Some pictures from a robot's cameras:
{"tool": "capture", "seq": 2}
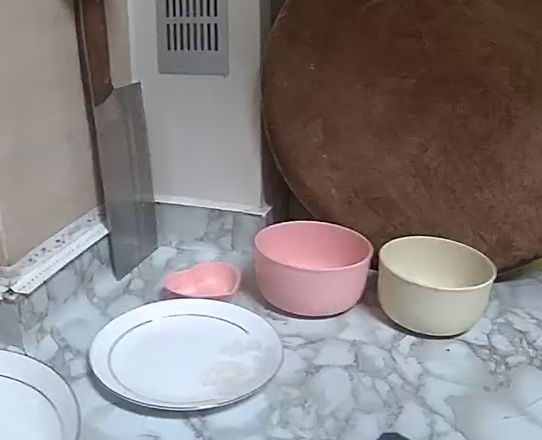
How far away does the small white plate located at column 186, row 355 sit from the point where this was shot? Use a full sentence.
From where the picture was taken, the small white plate located at column 186, row 355 is about 46.8 cm away.
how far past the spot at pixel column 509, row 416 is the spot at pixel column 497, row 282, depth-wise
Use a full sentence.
The distance from the camera to the spot at pixel column 497, row 282 exceeds that to the spot at pixel column 509, row 416 by 21.0 cm.
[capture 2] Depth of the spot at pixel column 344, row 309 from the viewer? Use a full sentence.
Along the camera's viewing axis, the spot at pixel column 344, row 309 is 54.1 cm out.
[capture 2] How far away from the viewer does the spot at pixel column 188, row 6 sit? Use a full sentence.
The z-distance from the camera to the spot at pixel column 188, row 6 is 58.0 cm.
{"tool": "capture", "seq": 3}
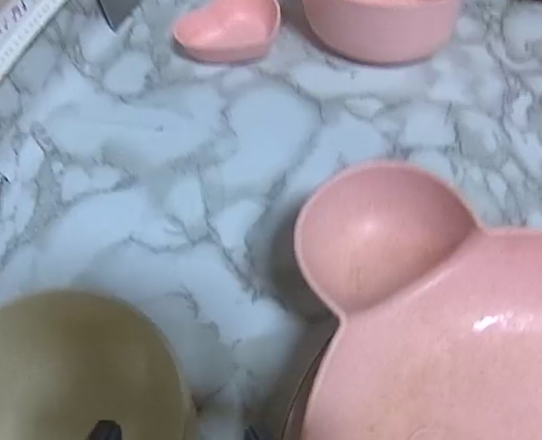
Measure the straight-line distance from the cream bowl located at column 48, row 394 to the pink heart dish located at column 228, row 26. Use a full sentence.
From the cream bowl located at column 48, row 394 to the pink heart dish located at column 228, row 26 it is 28.4 cm.
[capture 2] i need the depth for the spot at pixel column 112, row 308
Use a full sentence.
The depth of the spot at pixel column 112, row 308 is 54.2 cm.
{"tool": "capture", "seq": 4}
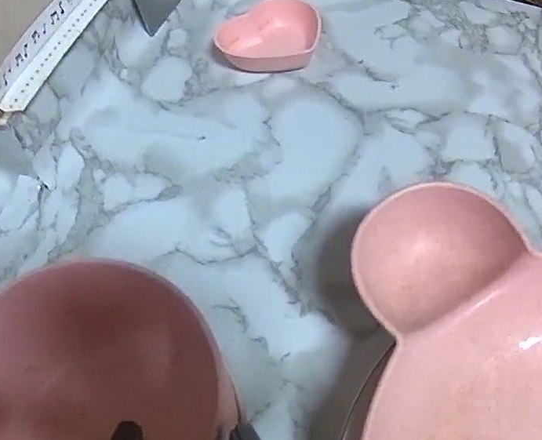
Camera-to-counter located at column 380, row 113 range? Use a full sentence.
The counter located at column 380, row 113 lies at roughly 35.8 cm from the camera.
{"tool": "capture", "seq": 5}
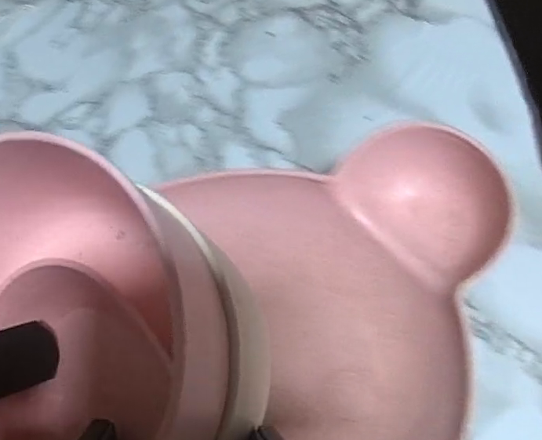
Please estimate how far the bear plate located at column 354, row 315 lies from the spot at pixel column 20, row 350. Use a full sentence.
Taking depth into account, the bear plate located at column 354, row 315 and the spot at pixel column 20, row 350 are 14.7 cm apart.
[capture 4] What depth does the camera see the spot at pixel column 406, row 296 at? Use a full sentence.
In camera coordinates, the spot at pixel column 406, row 296 has a depth of 23.1 cm.
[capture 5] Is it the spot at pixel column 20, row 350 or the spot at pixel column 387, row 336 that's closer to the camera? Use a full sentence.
Measured from the camera, the closer of the spot at pixel column 20, row 350 and the spot at pixel column 387, row 336 is the spot at pixel column 20, row 350.
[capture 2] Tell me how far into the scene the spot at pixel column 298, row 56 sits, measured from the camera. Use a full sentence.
Along the camera's viewing axis, the spot at pixel column 298, row 56 is 55.1 cm out.
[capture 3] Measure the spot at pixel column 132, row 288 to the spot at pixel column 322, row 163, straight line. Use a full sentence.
The estimated distance from the spot at pixel column 322, row 163 to the spot at pixel column 132, row 288 is 12.6 cm.
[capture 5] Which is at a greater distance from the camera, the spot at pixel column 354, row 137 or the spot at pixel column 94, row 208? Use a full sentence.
Measured from the camera, the farther of the spot at pixel column 354, row 137 and the spot at pixel column 94, row 208 is the spot at pixel column 354, row 137.
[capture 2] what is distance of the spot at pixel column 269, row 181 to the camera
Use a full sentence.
The spot at pixel column 269, row 181 appears at a camera distance of 64.5 cm.
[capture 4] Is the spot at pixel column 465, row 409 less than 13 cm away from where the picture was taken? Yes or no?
No.
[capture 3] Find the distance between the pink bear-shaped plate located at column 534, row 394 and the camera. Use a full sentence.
The range from the camera to the pink bear-shaped plate located at column 534, row 394 is 21.4 cm.
